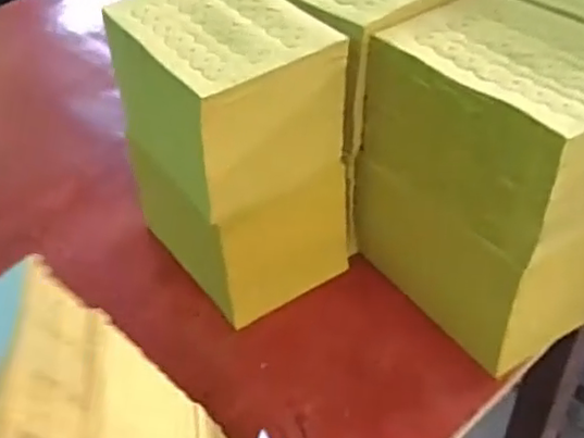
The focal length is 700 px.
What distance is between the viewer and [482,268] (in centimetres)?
49.4

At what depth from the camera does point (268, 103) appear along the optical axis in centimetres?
46.3

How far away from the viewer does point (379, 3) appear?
50.4 centimetres

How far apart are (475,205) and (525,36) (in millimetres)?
121

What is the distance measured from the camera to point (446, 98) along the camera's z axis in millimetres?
455

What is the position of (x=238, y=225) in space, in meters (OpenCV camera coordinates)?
(-0.039, 0.005, 0.514)

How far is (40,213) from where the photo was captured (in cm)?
69.0

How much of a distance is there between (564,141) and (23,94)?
2.183 feet

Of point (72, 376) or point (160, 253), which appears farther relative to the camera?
point (160, 253)

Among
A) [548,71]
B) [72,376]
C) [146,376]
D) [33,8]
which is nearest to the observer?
[72,376]

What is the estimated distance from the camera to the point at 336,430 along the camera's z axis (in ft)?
1.651

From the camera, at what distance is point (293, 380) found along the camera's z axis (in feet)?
1.754

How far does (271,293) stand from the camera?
0.570 metres

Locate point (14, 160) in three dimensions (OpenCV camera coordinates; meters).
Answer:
(-0.308, -0.065, 0.755)

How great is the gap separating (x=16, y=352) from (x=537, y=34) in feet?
1.281

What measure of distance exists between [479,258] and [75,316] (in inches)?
11.29

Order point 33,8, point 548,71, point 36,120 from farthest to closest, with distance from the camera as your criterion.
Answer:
point 33,8 > point 36,120 > point 548,71

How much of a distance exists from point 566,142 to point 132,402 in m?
0.270

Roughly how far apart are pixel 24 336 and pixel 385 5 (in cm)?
34.7

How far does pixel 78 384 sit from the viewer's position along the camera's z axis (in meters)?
0.297

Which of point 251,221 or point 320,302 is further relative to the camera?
point 320,302

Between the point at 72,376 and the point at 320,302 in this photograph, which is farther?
the point at 320,302

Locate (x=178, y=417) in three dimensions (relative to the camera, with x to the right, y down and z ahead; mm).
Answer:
(-60, 106, 373)
